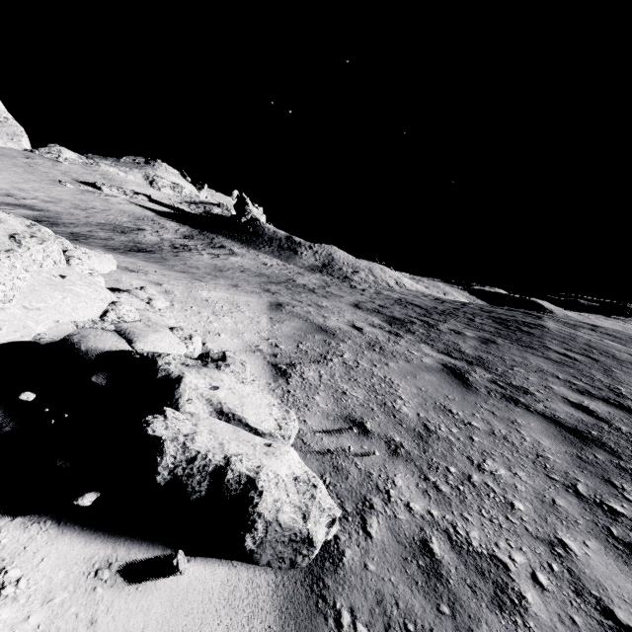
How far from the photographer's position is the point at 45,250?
2.59m

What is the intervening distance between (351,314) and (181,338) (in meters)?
6.16

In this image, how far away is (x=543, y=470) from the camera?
3.19 meters

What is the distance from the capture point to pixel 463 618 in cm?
173

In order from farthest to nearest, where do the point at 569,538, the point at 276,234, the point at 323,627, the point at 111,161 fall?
the point at 111,161 → the point at 276,234 → the point at 569,538 → the point at 323,627

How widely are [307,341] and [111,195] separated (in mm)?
36183

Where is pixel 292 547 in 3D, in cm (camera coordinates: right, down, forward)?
(-13, 134, 182)

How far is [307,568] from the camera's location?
1827 millimetres

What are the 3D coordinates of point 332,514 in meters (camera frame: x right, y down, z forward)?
(0.11, 1.30, 2.07)

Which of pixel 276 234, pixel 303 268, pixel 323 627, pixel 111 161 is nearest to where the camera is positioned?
pixel 323 627

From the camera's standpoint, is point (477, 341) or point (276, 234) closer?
point (477, 341)

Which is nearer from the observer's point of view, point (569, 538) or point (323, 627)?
point (323, 627)

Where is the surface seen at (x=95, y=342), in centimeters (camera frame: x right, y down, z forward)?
(-171, 20, 245)

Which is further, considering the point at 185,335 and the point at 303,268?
the point at 303,268

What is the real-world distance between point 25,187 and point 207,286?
26.3 meters

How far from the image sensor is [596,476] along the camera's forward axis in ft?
10.7

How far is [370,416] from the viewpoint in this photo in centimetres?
355

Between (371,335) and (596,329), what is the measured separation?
48.4 feet

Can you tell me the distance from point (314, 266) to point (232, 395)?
78.9 ft

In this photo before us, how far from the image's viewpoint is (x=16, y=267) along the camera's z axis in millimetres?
2244

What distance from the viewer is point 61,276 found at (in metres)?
2.64

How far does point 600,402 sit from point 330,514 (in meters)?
5.82

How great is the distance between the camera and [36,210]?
18.6 meters
